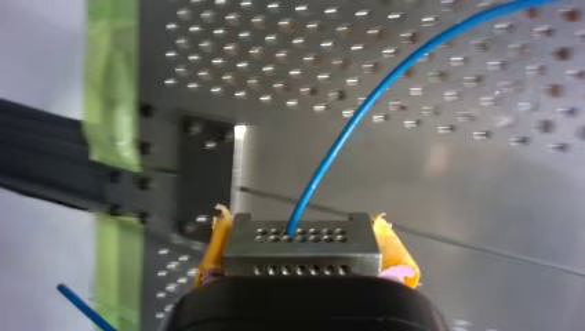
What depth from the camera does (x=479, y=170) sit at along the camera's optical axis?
0.250 meters

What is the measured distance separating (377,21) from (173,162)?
18.2 centimetres

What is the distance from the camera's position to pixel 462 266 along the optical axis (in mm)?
265

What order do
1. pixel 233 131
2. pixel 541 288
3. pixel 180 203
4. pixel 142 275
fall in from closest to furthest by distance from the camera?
pixel 541 288, pixel 233 131, pixel 180 203, pixel 142 275

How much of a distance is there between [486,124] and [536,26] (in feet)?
0.188

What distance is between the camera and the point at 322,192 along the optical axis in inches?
11.38

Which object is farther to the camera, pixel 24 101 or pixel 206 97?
pixel 24 101

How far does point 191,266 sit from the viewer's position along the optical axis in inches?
13.44

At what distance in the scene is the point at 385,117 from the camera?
0.865 ft

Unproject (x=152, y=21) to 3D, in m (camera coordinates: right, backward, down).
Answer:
(-0.105, -0.309, -0.115)

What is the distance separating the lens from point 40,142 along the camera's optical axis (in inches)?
15.02

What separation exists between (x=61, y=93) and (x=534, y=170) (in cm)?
35.9

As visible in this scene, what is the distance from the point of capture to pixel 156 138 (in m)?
0.327

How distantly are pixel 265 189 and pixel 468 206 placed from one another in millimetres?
137

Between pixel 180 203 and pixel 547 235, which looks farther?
pixel 180 203

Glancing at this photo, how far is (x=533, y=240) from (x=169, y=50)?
10.86 inches

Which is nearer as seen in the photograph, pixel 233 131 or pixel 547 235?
pixel 547 235

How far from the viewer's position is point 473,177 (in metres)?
0.252

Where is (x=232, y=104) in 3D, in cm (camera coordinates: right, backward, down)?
(-4.5, -30.0, -5.3)

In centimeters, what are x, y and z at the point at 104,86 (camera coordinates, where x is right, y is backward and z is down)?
(-15.2, -33.4, -7.3)

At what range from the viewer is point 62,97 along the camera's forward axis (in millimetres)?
352

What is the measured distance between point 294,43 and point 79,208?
0.247m

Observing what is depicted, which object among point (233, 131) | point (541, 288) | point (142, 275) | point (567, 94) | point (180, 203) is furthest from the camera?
point (142, 275)
